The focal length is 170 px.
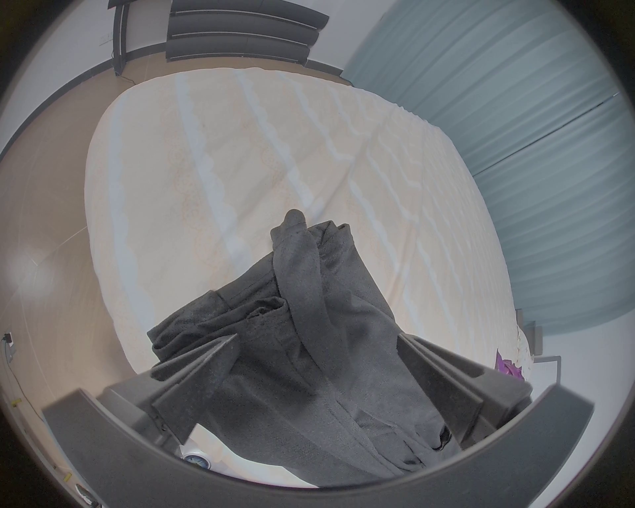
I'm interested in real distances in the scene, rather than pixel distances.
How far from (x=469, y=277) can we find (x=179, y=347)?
1.540 feet

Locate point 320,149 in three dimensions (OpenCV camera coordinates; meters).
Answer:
(0.005, -0.122, 0.183)

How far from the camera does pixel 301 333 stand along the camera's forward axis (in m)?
0.104

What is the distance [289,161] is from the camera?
0.514 feet

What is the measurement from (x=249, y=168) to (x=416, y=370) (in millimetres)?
181

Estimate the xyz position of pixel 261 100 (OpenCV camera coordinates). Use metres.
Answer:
(-0.066, -0.186, 0.158)

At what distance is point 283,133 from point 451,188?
0.492m

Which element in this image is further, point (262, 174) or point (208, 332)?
point (262, 174)

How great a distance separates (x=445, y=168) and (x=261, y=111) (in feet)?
1.855

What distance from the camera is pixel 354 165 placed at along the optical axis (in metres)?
0.201

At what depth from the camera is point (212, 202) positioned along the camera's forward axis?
11.3 centimetres

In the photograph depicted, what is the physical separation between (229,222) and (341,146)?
0.176m

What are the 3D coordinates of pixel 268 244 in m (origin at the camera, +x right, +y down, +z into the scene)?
(-0.036, -0.007, 0.125)

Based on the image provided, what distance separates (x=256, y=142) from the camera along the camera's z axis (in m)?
0.144

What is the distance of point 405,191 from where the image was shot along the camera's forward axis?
0.240 m

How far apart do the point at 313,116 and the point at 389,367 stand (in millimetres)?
300

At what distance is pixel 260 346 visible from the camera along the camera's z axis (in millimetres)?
95

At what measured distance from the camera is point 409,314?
0.580ft

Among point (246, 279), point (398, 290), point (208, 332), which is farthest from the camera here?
point (398, 290)

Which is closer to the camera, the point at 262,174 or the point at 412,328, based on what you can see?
the point at 262,174

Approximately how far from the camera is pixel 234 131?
13.5cm

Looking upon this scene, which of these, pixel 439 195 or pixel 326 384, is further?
pixel 439 195

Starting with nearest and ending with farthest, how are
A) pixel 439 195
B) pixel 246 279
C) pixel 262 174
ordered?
pixel 246 279 → pixel 262 174 → pixel 439 195
